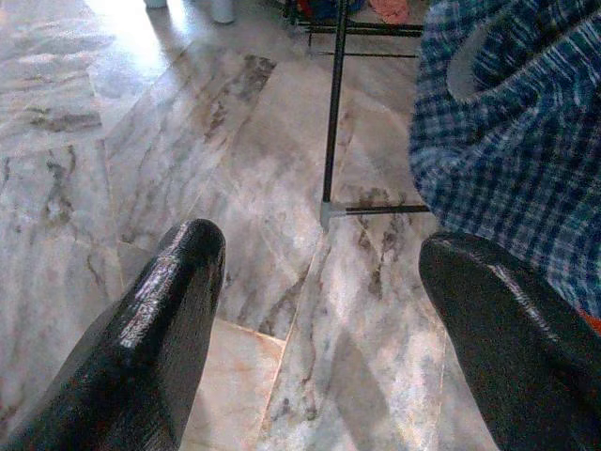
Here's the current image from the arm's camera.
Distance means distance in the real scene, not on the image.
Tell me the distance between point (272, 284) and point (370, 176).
15.1 inches
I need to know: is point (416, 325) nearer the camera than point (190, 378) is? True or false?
false
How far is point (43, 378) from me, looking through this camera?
25.6 inches
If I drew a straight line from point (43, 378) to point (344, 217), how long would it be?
25.8 inches
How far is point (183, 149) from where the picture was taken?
37.7 inches
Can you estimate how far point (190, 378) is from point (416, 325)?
29.5 inches
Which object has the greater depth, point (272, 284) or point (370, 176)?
point (370, 176)
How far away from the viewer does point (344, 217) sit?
35.1 inches
